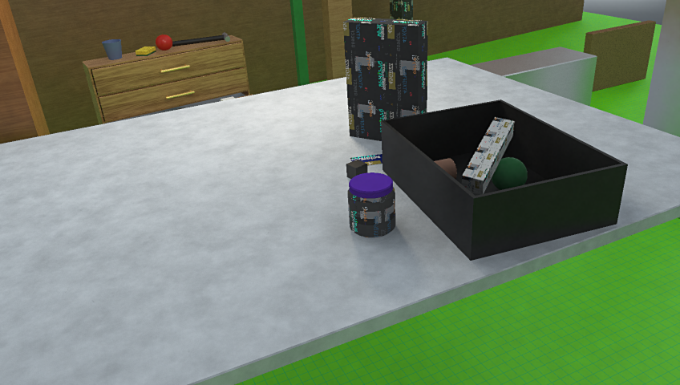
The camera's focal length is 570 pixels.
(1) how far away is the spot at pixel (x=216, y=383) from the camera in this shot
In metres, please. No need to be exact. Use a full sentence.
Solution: In this image, the depth of the spot at pixel (x=216, y=383) is roughly 0.78 m.
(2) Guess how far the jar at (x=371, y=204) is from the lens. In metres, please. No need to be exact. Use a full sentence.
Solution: The distance from the camera to the jar at (x=371, y=204) comes out to 1.02 m.
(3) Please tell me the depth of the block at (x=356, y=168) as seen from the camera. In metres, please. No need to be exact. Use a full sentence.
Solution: The z-distance from the camera to the block at (x=356, y=168) is 1.25 m.
